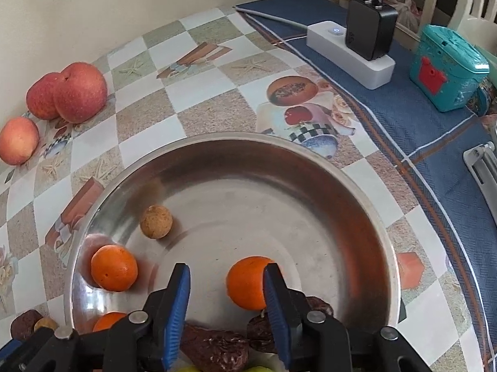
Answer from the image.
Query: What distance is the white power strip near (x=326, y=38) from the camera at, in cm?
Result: 22.7 cm
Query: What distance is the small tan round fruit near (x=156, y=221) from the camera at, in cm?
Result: 17.6 cm
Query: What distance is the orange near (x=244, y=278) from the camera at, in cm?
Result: 14.3 cm
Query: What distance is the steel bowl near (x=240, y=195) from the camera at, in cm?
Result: 19.2 cm
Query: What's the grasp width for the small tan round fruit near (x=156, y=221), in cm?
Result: 2.3 cm
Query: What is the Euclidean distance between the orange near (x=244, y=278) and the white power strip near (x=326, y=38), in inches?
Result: 10.9 in
